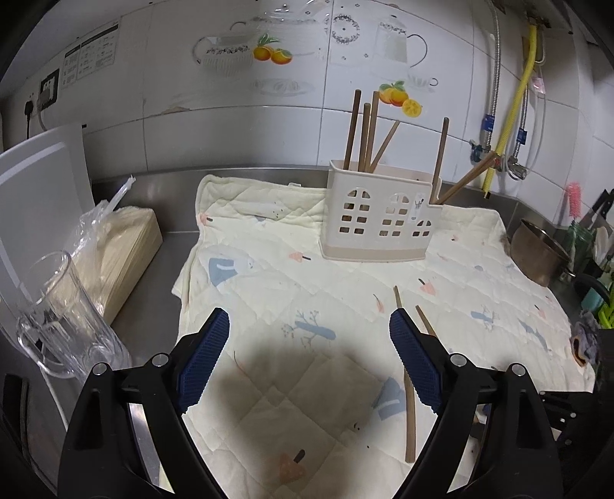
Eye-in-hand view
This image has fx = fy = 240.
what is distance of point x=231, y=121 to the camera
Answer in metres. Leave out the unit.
0.348

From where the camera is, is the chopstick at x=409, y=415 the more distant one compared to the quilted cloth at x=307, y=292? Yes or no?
No.

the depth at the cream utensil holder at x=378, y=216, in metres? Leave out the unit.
0.330

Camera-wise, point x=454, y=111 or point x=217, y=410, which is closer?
point x=217, y=410

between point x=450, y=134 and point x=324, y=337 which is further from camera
point x=450, y=134

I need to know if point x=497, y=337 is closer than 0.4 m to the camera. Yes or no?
Yes.

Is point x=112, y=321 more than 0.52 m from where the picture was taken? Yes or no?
No.

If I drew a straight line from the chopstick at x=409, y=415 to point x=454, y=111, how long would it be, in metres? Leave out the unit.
0.546

